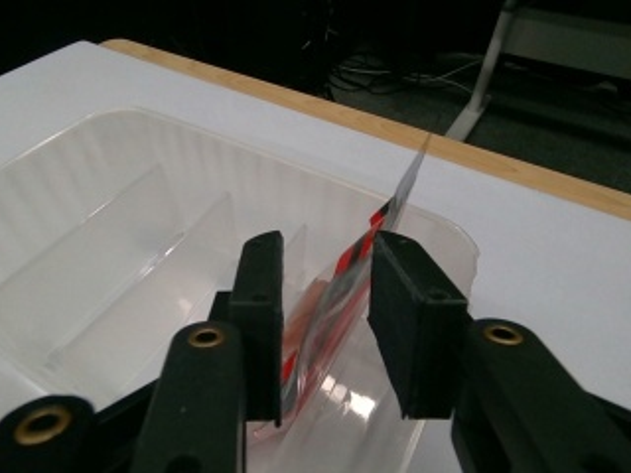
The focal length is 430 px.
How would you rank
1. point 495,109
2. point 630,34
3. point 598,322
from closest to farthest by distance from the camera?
1. point 598,322
2. point 630,34
3. point 495,109

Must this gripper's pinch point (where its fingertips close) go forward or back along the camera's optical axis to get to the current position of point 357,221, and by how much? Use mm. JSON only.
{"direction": "forward", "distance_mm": 114}

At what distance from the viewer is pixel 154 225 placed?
0.936ft

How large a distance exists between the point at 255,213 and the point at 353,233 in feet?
0.213

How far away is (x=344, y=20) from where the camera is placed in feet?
6.083

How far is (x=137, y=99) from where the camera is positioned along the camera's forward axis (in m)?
0.435

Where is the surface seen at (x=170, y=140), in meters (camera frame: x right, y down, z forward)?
(-0.090, -0.059, 0.261)

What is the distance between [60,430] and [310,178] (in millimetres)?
184

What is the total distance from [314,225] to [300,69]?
153.0cm

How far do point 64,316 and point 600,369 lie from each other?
0.319 meters

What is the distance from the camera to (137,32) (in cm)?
127.6

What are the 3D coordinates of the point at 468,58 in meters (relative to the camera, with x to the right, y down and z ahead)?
(0.669, -0.786, 1.918)

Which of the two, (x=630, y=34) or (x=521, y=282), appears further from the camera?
(x=630, y=34)

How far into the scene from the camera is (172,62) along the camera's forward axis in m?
0.522

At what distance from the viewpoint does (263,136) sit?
400 millimetres

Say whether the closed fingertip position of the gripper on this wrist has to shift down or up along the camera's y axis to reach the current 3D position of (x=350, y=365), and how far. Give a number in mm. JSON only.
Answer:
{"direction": "down", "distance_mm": 69}

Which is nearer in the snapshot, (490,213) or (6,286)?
(6,286)

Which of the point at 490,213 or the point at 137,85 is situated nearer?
the point at 490,213

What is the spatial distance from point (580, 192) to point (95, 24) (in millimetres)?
1255

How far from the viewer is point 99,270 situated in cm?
25.7

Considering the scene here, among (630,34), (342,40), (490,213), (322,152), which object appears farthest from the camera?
(342,40)

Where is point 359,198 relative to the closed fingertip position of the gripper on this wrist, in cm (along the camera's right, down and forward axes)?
(2.0, -2.6, 10.6)

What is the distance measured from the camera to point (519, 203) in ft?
1.161

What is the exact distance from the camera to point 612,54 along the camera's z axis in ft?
4.645

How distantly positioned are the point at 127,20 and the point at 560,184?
1286mm

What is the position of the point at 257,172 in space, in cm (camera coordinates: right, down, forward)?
(-3.3, -3.6, 24.1)

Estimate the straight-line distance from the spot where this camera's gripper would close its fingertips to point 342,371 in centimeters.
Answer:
15.4
